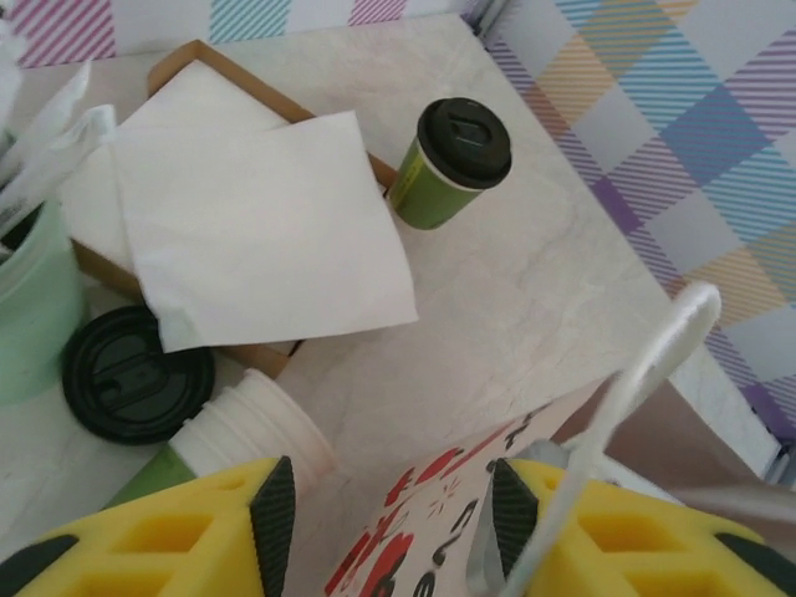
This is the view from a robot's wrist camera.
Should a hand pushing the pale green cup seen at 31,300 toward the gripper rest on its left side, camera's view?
Yes.

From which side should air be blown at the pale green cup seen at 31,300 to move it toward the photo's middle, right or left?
Left.

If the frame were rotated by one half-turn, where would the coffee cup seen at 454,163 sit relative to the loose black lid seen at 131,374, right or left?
Left.

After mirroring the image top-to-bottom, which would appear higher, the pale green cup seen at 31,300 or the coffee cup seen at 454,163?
The pale green cup.

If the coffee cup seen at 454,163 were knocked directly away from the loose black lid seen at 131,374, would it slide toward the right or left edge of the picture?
Right.

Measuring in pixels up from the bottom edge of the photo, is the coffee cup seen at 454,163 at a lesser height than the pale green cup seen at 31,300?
No.

